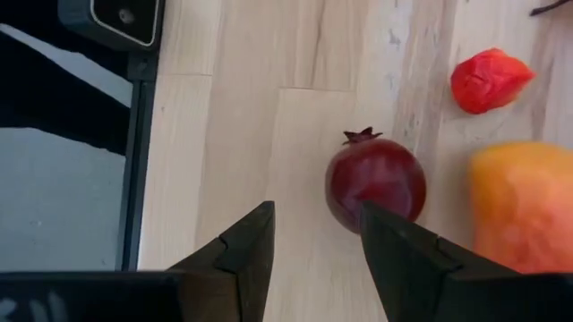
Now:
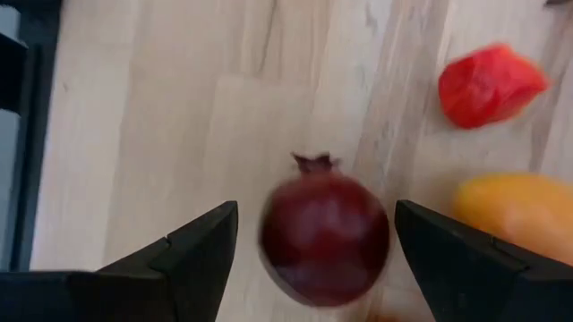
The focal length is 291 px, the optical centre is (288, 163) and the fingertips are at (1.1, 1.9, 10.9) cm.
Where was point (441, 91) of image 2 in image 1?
[453, 88]
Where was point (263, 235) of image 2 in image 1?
[331, 188]
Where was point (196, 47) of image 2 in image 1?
[260, 70]
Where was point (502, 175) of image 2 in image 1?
[512, 142]
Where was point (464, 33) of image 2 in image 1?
[468, 42]
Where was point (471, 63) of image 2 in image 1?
[473, 65]
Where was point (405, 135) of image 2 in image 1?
[428, 124]
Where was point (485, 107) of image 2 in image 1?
[487, 96]
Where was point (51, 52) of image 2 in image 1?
[152, 85]
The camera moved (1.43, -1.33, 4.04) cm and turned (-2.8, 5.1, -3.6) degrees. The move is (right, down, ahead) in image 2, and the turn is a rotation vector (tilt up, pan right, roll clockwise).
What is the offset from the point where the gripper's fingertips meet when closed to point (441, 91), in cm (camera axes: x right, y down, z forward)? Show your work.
In image 1: (453, 88)
Lens distortion: small
Without the rotation = (453, 88) rotated by (2.8, -5.1, 3.6) degrees = (427, 86)
Disparity in x = 427 - 441 = -14 px
Pixels from centre = 427 - 288 = 139 px
Depth = (focal length * move right - pixels from centre * move ahead) / disparity = (291 * 1.43 - 139 * 4.04) / (-14) = (416.13 - 561.56) / (-14) = -145.43 / (-14) = 10.4 cm
Right of the camera = (x - centre x) * depth / focal length = (441 - 288) * 10.4 / 291 = 5.5 cm
Down from the camera = (y - centre y) * depth / focal length = (91 - 163) * 10.4 / 291 = -2.6 cm
From the fingertips = (right, down, depth) - fingertips = (5.5, -2.6, 10.4) - (1.1, 1.9, 10.9) = (4.4, -4.5, -0.5) cm
Between the fingers? no
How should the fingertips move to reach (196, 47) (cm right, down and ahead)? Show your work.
In image 1: (260, 70)
Lens distortion: small
Without the rotation = (260, 70) rotated by (2.8, -5.1, 3.6) degrees = (239, 50)
Disparity in x = 239 - 196 = 43 px
Pixels from centre = 239 - 288 = -49 px
Depth = (focal length * move right - pixels from centre * move ahead) / disparity = (291 * 1.43 - (-49) * 4.04) / 43 = (416.13 - (-197.96)) / 43 = 614.09 / 43 = 14.3 cm
Right of the camera = (x - centre x) * depth / focal length = (196 - 288) * 14.3 / 291 = -4.5 cm
Down from the camera = (y - centre y) * depth / focal length = (47 - 163) * 14.3 / 291 = -5.7 cm
From the fingertips = (right, down, depth) - fingertips = (-4.5, -5.7, 14.3) - (1.1, 1.9, 10.9) = (-5.6, -7.6, 3.4) cm
Between the fingers? no
